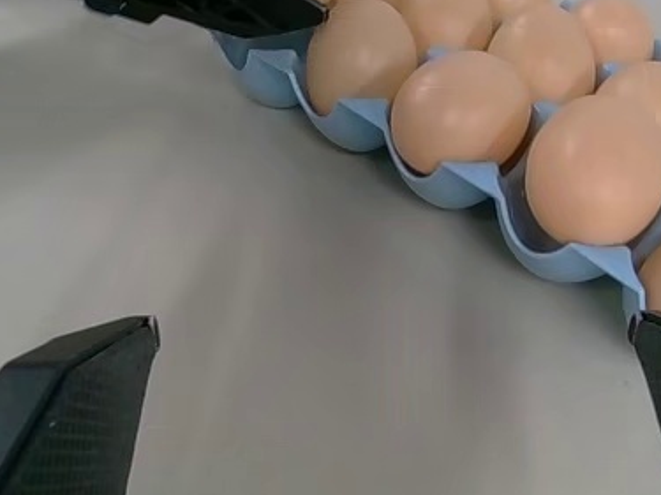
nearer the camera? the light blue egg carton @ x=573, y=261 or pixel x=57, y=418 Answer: pixel x=57, y=418
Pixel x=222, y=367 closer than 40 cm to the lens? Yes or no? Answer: yes
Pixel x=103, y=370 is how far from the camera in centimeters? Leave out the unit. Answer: 8.3
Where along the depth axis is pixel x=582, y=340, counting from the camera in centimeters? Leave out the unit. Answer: 21.2
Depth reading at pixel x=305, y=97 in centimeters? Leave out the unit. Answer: 26.9
